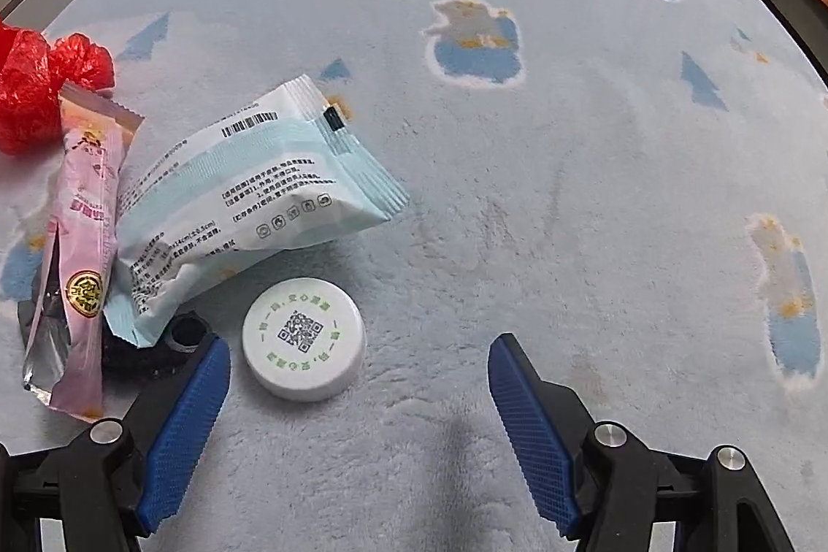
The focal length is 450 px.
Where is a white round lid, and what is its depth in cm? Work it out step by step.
Pixel: (305, 328)
Opposite edges: (304, 277), (304, 401)
Apparent span = 401 − 277 = 124 px
Physical span ≈ 3.9 cm
Depth = focal length × physical span ÷ apparent span = 450 × 3.9 ÷ 124 = 14.2 cm
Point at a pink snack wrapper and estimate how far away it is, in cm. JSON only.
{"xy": [62, 361], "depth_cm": 10.9}
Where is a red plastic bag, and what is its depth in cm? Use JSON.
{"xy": [21, 74], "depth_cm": 16.8}
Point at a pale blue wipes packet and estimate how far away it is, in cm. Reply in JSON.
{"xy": [277, 177], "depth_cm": 13.2}
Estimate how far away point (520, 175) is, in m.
0.175
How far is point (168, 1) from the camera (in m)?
0.272
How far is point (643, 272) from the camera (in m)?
0.150
